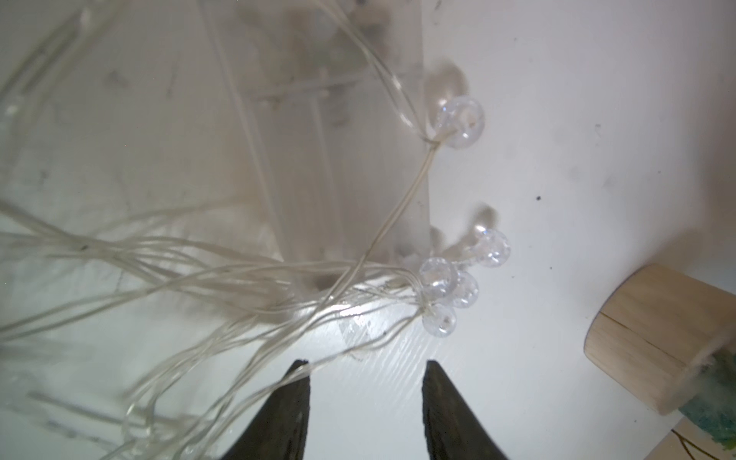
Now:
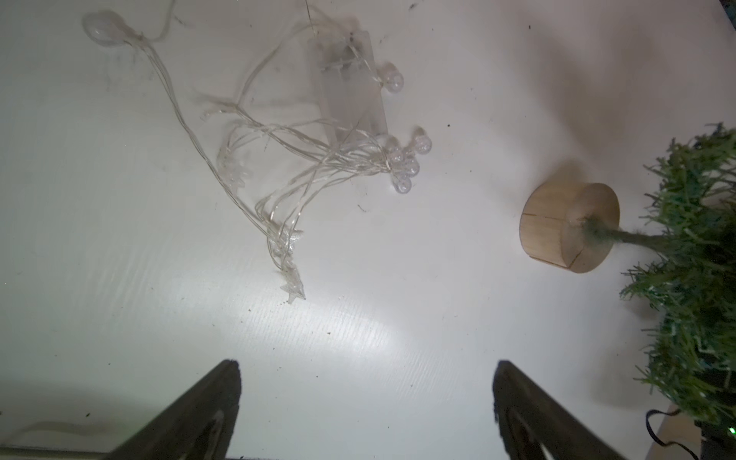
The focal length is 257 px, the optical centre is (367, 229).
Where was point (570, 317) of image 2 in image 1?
[606, 403]
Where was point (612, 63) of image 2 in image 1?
out of view
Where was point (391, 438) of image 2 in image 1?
out of view
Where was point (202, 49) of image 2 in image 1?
out of view
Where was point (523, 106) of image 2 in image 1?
[662, 155]
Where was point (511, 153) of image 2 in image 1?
[617, 233]
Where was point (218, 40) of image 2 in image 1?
out of view
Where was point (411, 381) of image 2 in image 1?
out of view
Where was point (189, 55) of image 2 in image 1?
out of view
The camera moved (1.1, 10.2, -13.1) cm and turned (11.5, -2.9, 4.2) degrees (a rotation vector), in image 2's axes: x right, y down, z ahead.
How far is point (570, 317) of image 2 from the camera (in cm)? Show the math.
Match in image 1: (606, 403)
Lens distortion: small, but non-square pixels can throw off triangulation
Depth ≈ 37.1 cm
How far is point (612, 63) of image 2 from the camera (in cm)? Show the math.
Match in image 1: out of view, so can't triangulate
Depth ≈ 31.4 cm
